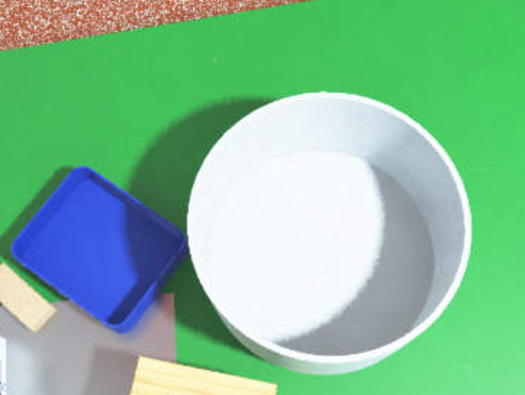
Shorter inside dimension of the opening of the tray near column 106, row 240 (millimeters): 91
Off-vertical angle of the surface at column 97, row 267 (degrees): 90
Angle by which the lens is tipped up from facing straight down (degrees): 20
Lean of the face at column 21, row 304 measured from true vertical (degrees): 90
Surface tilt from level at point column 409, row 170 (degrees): 87
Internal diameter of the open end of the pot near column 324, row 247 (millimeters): 193
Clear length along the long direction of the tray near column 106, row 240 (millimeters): 110
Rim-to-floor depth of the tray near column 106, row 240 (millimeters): 26
